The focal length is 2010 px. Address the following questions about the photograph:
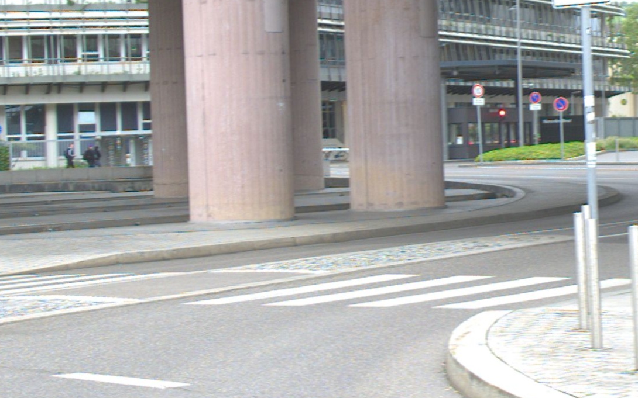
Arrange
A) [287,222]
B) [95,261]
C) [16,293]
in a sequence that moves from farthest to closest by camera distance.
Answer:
[287,222], [95,261], [16,293]

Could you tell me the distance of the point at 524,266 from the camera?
2591 cm

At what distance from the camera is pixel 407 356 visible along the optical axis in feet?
52.4

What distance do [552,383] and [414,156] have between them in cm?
2930

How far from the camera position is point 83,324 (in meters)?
20.3

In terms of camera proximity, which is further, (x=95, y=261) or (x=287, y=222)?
(x=287, y=222)

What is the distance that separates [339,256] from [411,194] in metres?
12.3

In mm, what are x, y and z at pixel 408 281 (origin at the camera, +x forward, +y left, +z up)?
(24320, -1086, -996)

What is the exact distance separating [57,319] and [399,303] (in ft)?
11.7

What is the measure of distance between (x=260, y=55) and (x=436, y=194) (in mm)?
5788

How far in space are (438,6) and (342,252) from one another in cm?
1294

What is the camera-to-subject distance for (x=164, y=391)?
1442cm

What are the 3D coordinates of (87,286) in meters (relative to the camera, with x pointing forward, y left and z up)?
(25.57, 2.94, -1.10)

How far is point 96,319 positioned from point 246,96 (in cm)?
1740

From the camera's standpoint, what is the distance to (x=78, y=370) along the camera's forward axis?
16.2 meters

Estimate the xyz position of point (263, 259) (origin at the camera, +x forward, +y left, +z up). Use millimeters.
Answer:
(29458, 809, -886)

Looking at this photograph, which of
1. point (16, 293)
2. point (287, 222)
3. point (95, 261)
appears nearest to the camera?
point (16, 293)

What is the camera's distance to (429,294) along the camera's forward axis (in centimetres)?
2240

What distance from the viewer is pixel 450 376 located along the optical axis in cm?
1445

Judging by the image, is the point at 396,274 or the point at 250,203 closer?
the point at 396,274

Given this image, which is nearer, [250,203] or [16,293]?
[16,293]

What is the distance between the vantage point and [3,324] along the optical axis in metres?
20.4

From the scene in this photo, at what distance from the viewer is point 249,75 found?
37782 mm
